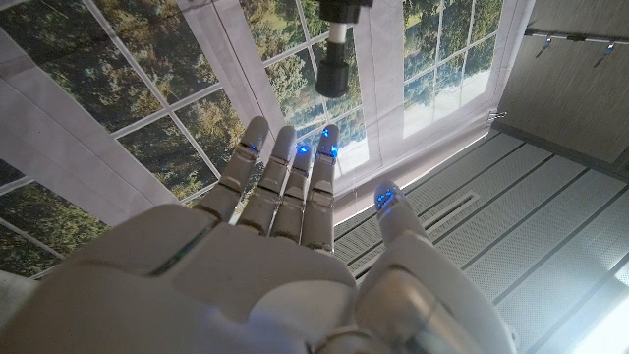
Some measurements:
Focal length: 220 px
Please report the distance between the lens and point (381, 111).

0.687 metres

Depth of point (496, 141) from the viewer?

1.798 metres

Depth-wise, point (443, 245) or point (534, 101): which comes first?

point (443, 245)

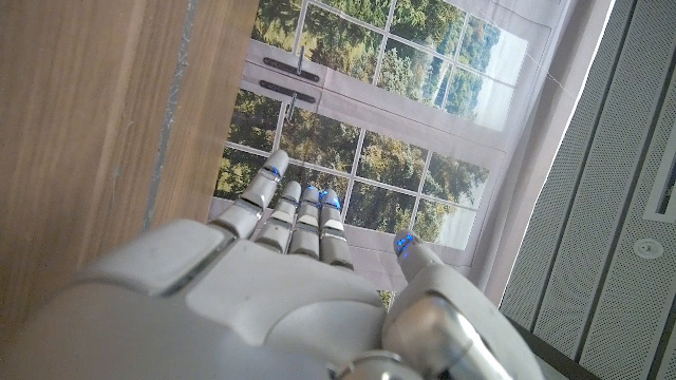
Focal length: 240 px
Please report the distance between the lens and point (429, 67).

0.596 metres

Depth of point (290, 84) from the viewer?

0.534 metres

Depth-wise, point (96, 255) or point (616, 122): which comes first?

point (96, 255)

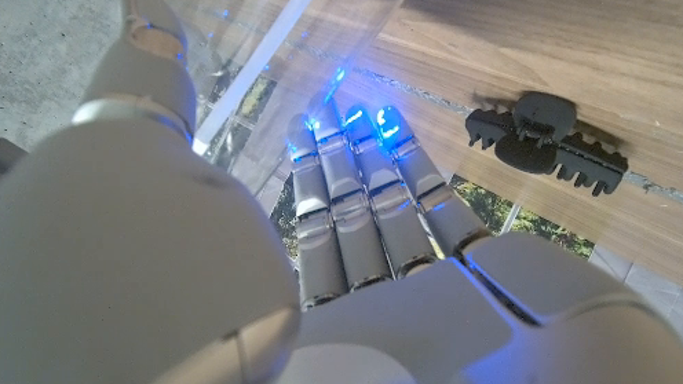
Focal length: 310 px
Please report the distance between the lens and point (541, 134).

0.192 metres

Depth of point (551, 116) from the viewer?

0.188 metres

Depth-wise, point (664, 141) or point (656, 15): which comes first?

point (656, 15)

